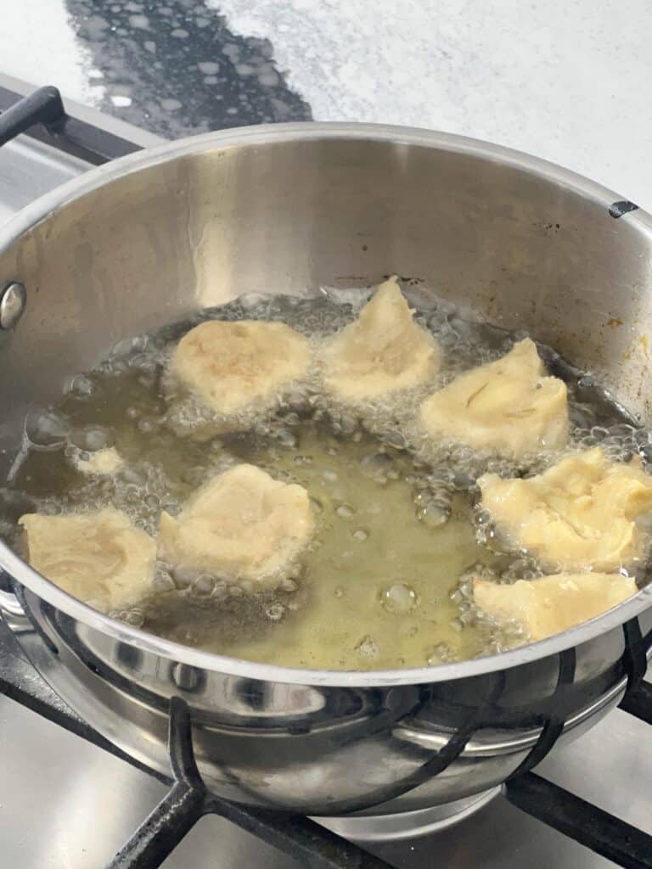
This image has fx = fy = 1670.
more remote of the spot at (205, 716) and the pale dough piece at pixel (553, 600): the pale dough piece at pixel (553, 600)
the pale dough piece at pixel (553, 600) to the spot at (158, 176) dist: 24.5 centimeters
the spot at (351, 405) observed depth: 71.9 centimeters
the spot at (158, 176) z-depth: 69.0 centimeters
